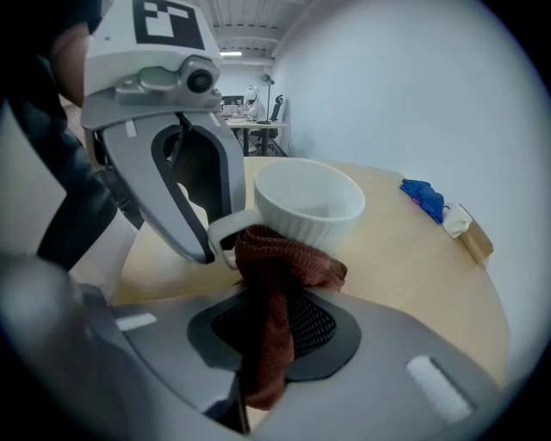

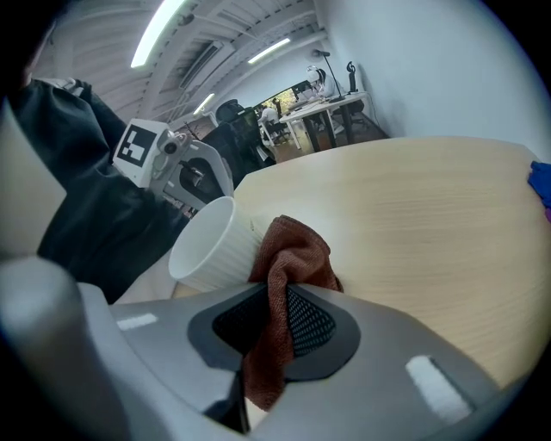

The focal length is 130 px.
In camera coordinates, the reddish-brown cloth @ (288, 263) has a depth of 108 mm.
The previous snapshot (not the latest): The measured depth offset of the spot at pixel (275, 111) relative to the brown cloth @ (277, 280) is 2186 mm.
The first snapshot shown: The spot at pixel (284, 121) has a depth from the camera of 2394 mm.
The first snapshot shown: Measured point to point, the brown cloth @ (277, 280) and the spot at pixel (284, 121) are 3128 mm apart.
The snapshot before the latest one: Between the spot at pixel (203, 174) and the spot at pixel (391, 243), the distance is 291 mm.
